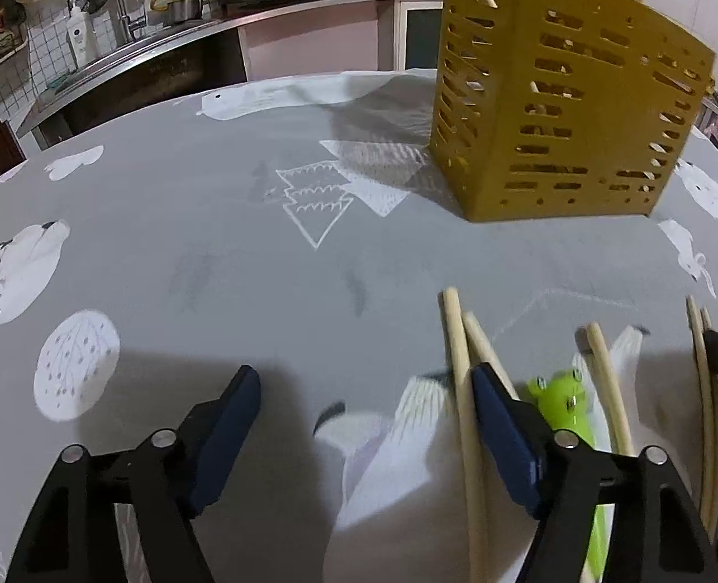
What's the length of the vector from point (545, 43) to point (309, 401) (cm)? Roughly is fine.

16

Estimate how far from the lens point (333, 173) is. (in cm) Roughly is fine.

18

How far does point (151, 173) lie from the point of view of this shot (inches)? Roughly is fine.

8

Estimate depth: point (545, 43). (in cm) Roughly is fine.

9

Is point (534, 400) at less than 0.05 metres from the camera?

no

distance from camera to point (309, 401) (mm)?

115

